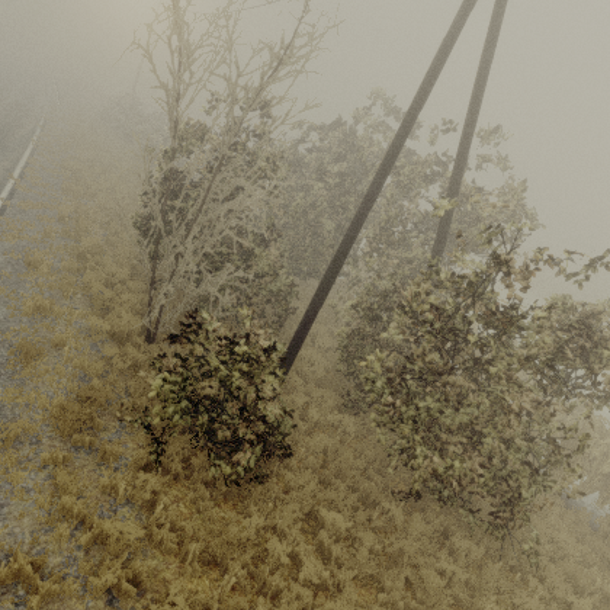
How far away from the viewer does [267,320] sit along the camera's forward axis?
14337 mm

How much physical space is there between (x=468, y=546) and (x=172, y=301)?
29.7 feet

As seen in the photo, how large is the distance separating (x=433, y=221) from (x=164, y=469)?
1030 centimetres

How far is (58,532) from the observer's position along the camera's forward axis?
19.2 ft

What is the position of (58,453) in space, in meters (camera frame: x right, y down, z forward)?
(-3.61, 2.15, 6.73)

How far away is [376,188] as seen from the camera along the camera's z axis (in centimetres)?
917

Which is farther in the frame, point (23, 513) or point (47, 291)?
point (47, 291)

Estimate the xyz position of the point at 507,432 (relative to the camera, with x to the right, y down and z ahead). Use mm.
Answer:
(3149, 1957, 7702)

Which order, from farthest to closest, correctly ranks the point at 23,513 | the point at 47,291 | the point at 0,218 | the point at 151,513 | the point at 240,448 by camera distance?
the point at 0,218
the point at 47,291
the point at 240,448
the point at 151,513
the point at 23,513

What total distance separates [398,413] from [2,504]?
5.60m

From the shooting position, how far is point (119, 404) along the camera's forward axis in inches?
325

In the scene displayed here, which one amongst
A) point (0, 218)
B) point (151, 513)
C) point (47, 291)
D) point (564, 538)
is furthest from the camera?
point (0, 218)

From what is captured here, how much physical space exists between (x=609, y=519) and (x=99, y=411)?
10.8 metres

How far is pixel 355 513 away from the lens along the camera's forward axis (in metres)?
8.12

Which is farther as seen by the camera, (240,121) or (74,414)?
(240,121)

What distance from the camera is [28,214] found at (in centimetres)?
1492

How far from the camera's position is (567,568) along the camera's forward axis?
9.09 m

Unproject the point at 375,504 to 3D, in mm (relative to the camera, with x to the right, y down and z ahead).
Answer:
(1285, 3706, 9139)

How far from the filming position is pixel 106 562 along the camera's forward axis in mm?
5638

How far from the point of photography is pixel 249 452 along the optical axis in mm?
7246

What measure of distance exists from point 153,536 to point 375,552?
11.7ft

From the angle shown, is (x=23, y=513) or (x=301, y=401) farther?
(x=301, y=401)
